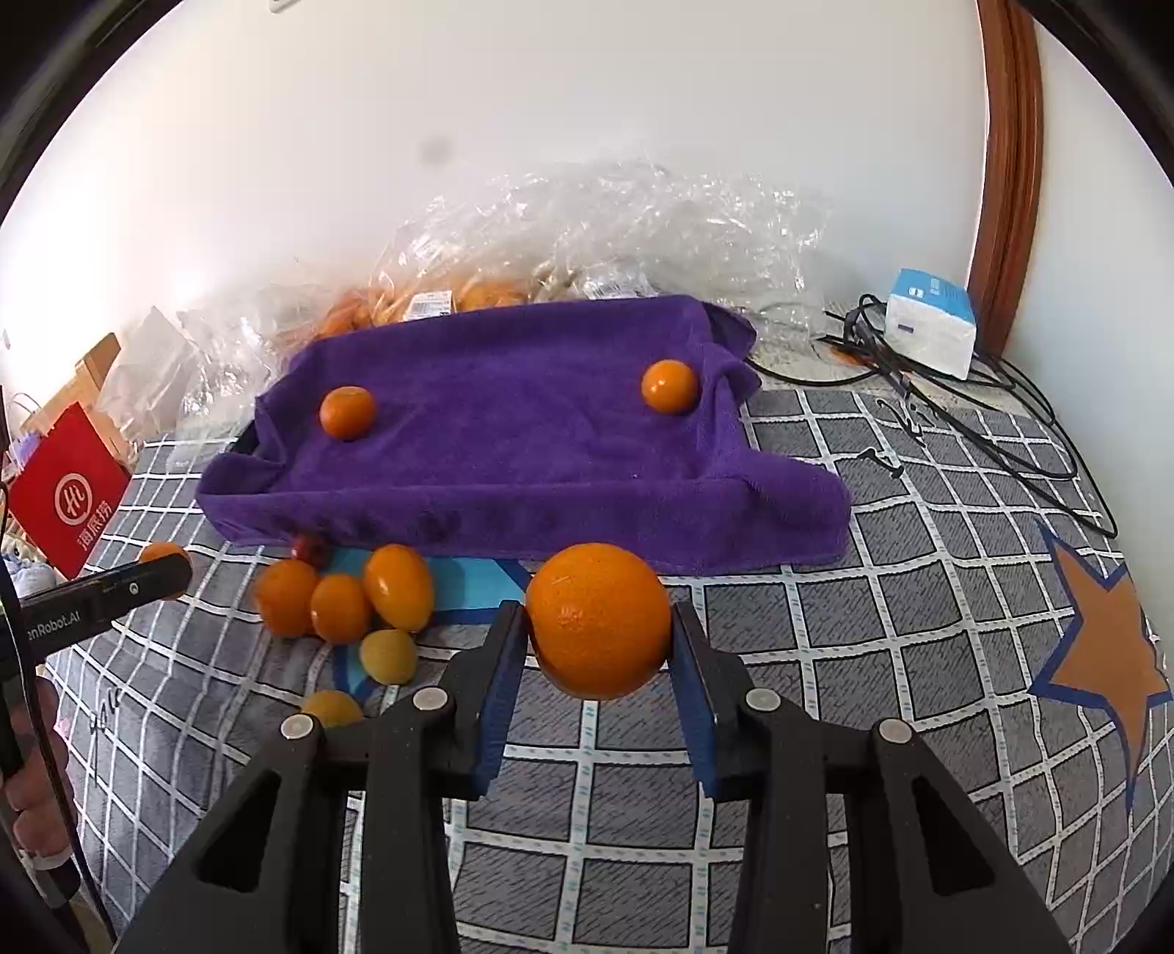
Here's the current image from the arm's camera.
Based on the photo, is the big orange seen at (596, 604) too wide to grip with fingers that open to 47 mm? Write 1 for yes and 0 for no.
0
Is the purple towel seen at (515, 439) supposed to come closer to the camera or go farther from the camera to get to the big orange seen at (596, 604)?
closer
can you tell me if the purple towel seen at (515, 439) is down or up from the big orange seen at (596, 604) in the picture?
up
